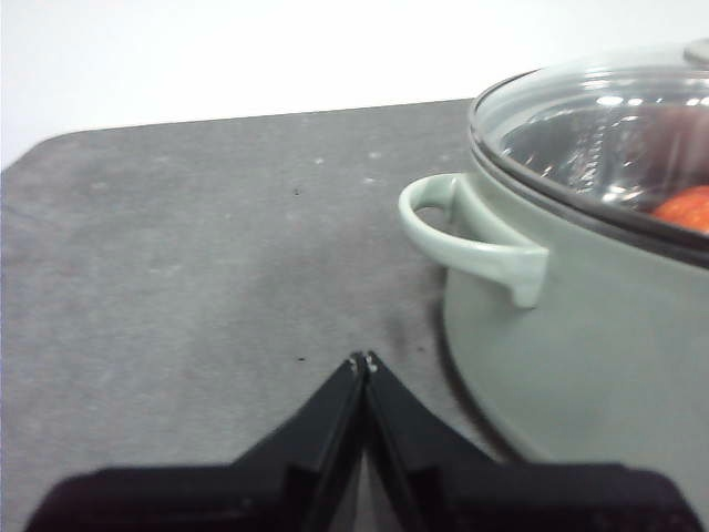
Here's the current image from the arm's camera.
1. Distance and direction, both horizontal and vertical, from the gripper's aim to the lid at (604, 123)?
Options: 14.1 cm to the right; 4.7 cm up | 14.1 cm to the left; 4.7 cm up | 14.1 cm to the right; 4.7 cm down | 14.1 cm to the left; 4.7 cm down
14.1 cm to the right; 4.7 cm up
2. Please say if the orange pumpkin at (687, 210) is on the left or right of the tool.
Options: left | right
right
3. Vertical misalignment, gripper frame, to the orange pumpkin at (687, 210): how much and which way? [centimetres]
1.6 cm up
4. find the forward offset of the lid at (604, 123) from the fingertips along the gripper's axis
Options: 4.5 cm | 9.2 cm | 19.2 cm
19.2 cm
